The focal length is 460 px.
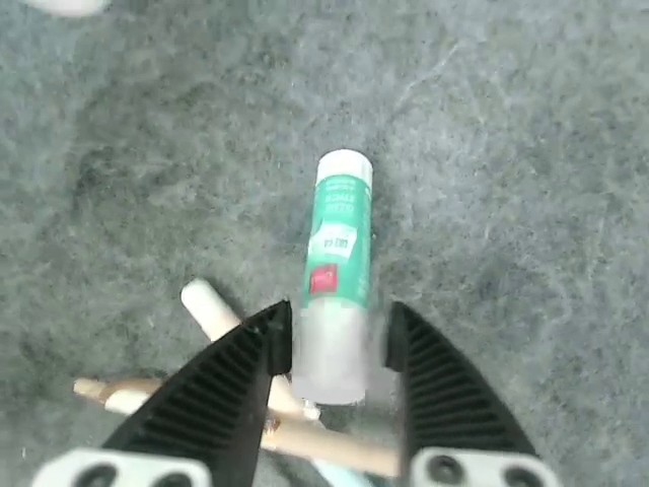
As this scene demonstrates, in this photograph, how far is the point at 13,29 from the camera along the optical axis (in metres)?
0.160

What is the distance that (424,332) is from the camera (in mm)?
115

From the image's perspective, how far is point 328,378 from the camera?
12.2 cm

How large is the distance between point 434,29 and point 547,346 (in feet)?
0.427

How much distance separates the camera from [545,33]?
0.173 meters

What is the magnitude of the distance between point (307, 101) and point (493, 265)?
95 mm

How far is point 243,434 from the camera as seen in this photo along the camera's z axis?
90 mm

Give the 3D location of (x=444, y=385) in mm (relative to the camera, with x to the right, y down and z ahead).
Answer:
(23, 30, 97)

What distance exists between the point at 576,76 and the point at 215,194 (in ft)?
0.472

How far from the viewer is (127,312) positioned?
17.1cm

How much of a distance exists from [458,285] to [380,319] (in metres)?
0.033

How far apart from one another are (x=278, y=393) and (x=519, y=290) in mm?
101

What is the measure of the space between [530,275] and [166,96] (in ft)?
0.502

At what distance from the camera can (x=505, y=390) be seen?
18.4 cm

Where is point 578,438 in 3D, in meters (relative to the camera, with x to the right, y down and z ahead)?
(0.101, 0.080, 0.189)

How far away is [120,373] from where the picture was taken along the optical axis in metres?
0.174

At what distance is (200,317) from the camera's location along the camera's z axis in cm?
16.8

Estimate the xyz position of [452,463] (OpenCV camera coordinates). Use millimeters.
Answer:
(20, 36, 76)
